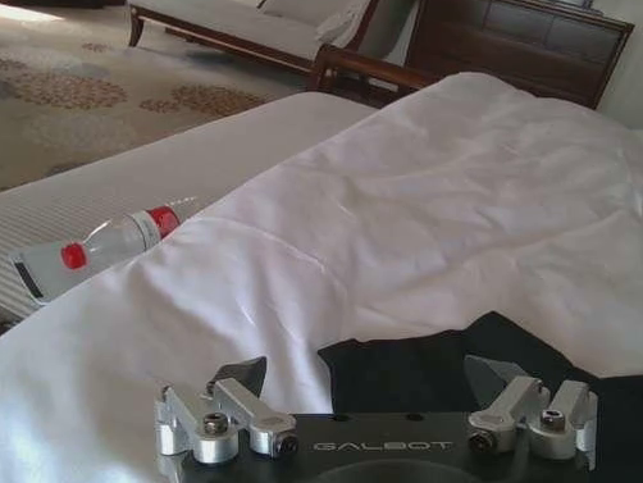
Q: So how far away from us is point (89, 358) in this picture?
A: Approx. 0.289 m.
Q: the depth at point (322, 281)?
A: Approx. 0.417 m.
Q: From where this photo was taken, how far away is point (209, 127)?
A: Approx. 1.261 m.
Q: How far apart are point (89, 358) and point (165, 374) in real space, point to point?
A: Approx. 0.044 m.
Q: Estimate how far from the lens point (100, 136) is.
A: Approx. 2.146 m.
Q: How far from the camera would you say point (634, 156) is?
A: Approx. 1.080 m.
